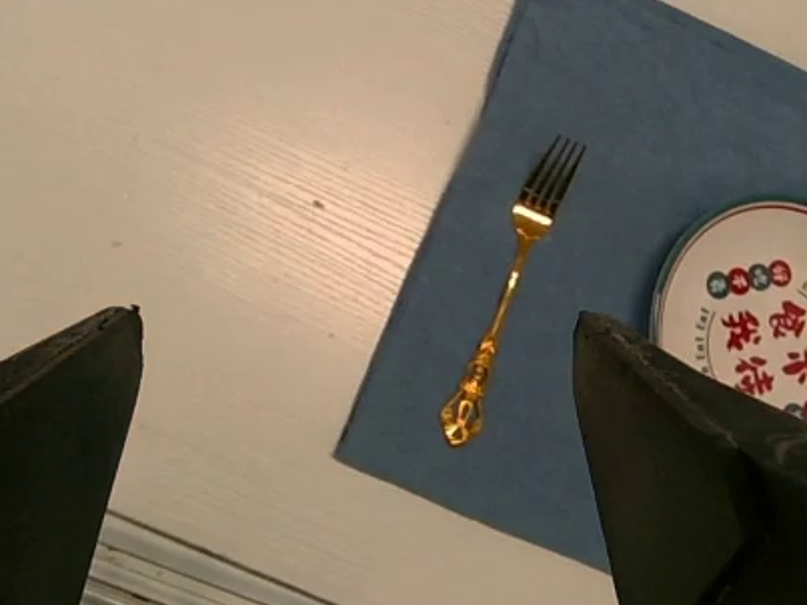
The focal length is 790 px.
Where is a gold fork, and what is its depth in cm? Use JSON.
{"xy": [541, 197], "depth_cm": 50.9}
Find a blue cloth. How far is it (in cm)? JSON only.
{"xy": [697, 123], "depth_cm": 54.2}
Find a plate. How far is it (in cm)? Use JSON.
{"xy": [777, 301], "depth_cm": 52.8}
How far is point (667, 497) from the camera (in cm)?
9.9
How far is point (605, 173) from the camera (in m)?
0.52
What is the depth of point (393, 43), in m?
0.51
